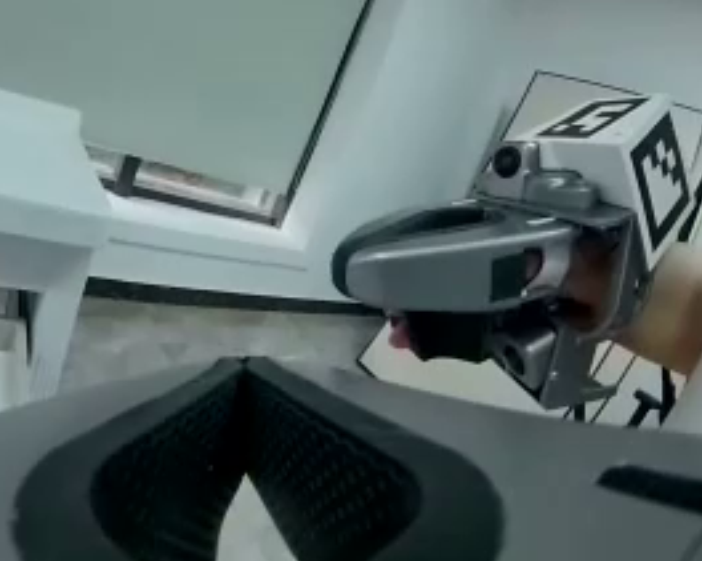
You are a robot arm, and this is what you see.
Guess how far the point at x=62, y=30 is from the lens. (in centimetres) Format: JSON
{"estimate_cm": 104.4}
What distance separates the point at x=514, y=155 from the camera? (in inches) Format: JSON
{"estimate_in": 8.8}
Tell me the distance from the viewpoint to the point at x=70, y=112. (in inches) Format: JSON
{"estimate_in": 26.9}
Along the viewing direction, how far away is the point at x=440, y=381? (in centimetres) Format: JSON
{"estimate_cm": 196.0}
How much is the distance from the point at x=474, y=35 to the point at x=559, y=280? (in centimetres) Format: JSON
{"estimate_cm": 259.6}
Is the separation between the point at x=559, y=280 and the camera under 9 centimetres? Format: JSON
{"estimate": false}
